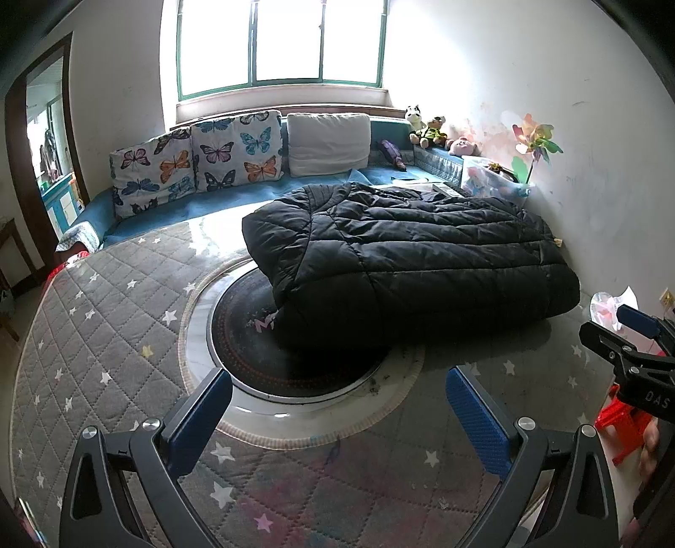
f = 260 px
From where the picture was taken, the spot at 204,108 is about 199.6 cm away.
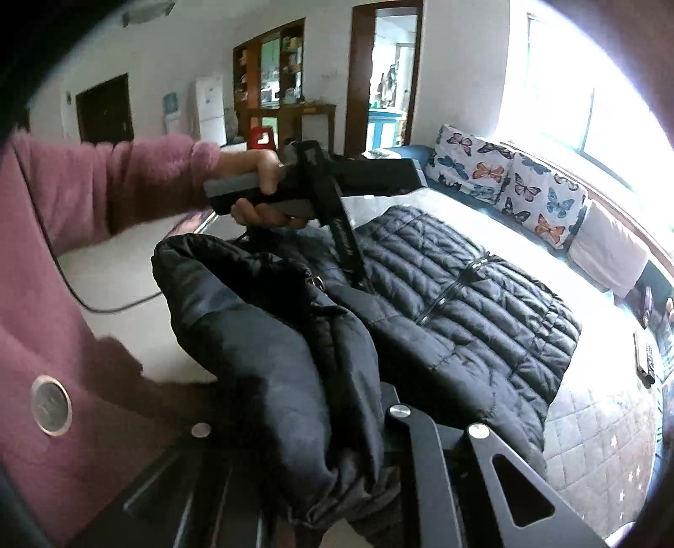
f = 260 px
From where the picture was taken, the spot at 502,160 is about 112.0 cm away.
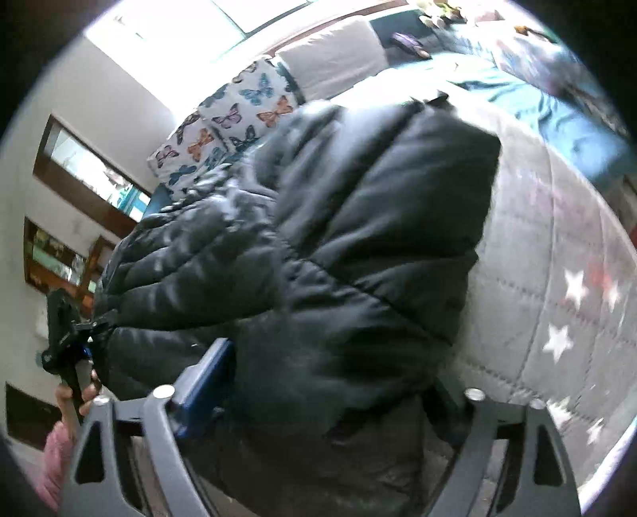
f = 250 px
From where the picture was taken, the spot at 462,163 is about 6.8 cm away.
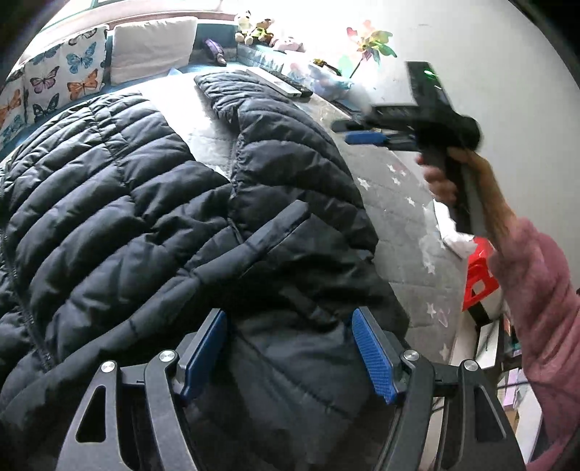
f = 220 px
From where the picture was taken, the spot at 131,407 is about 5.1 cm away.
